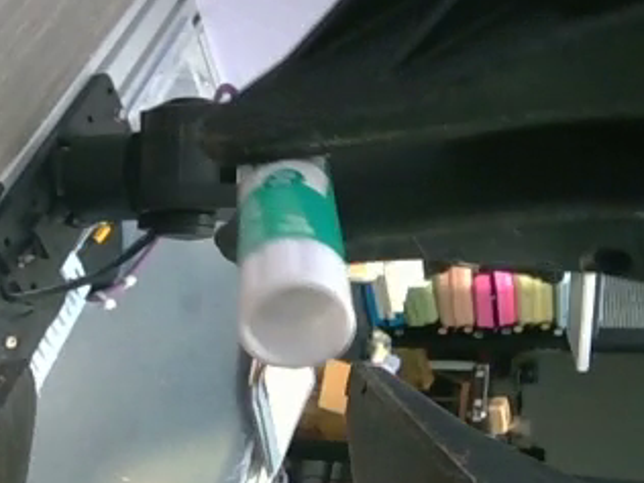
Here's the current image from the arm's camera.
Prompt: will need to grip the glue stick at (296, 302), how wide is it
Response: That'd be about 0.017m.

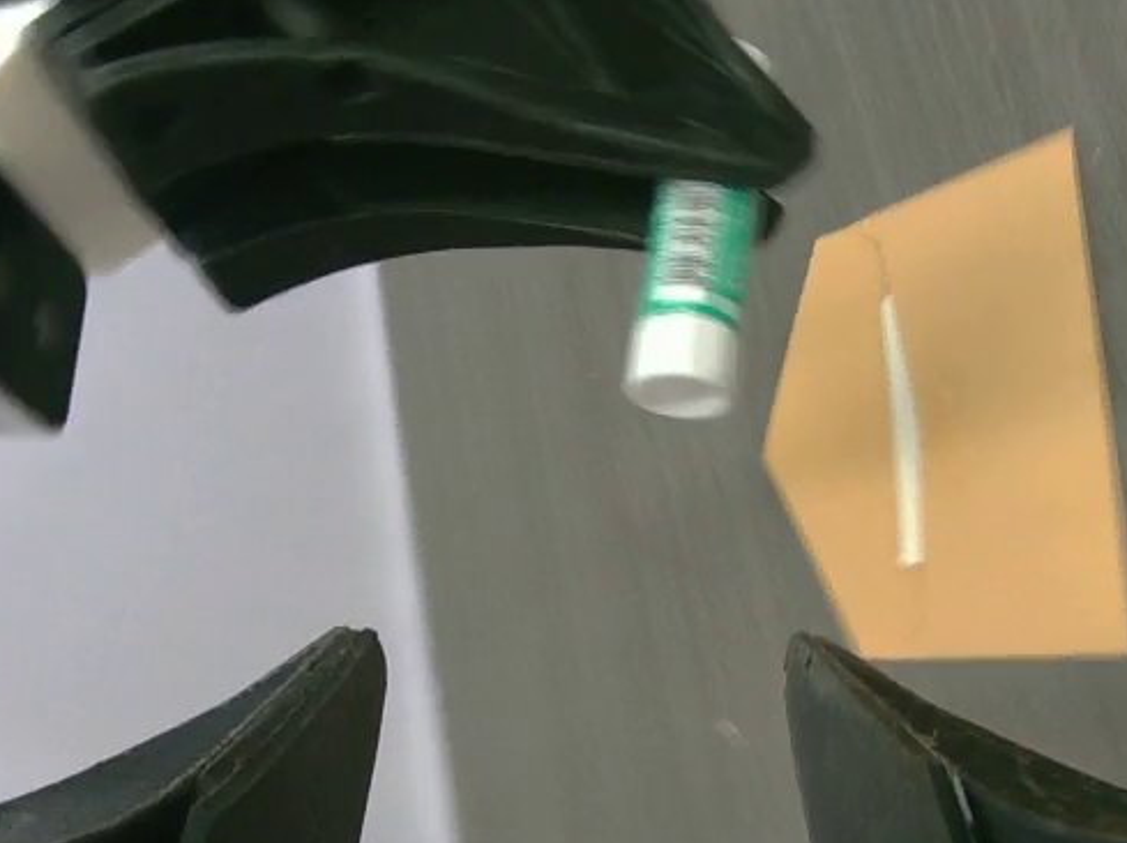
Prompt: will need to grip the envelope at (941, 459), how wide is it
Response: That'd be about 0.167m.

